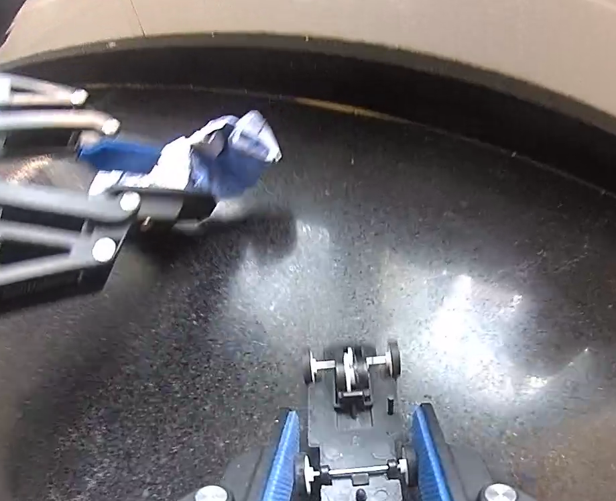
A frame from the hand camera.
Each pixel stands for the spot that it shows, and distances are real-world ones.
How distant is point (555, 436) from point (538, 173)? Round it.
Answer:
14 cm
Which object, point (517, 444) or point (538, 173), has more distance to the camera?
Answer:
point (538, 173)
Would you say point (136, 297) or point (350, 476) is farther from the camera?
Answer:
point (136, 297)
